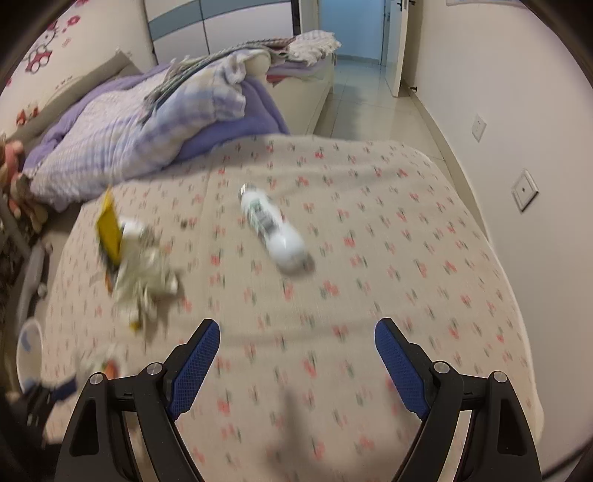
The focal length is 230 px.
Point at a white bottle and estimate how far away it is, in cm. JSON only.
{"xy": [282, 241], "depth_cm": 21.6}
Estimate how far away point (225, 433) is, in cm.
15.3
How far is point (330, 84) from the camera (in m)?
1.238
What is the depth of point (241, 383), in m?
0.179
